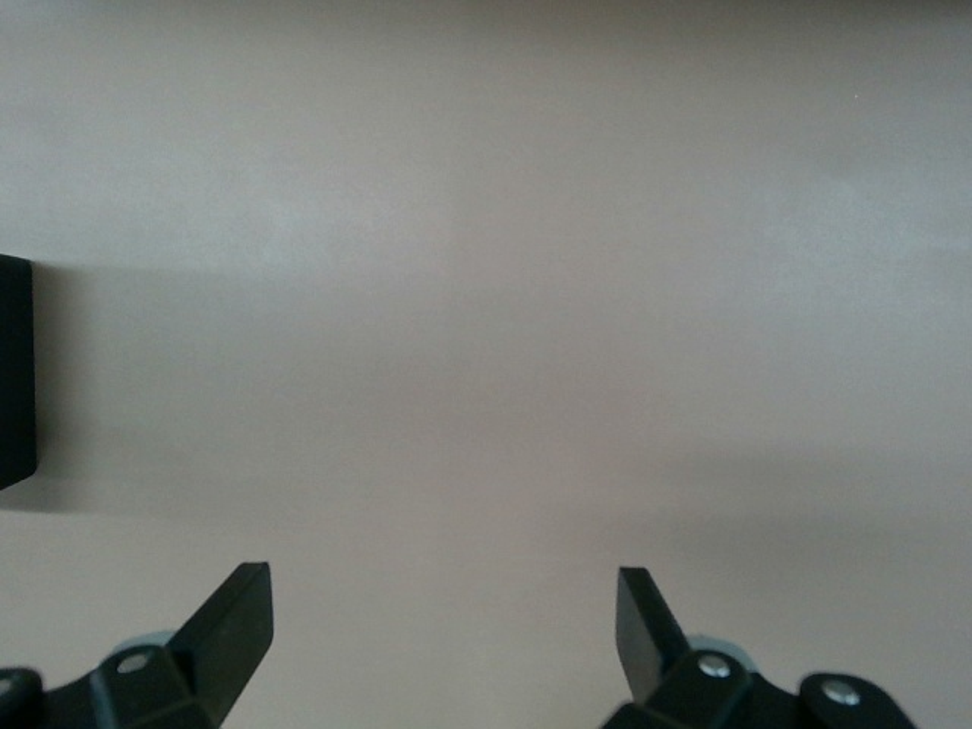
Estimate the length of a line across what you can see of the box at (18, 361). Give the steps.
True size: about 22.0 cm
Opposite edges: (18, 258), (18, 482)
Apparent size = 482 - 258 = 224 px
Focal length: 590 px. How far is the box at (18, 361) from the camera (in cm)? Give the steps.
Depth = focal length * true size / apparent size = 590 * 22.0 / 224 = 57.9 cm
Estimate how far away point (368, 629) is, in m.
0.605
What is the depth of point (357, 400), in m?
0.580
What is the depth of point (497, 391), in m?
0.574
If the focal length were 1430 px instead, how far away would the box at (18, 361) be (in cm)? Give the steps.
Depth = focal length * true size / apparent size = 1430 * 22.0 / 224 = 140.4 cm
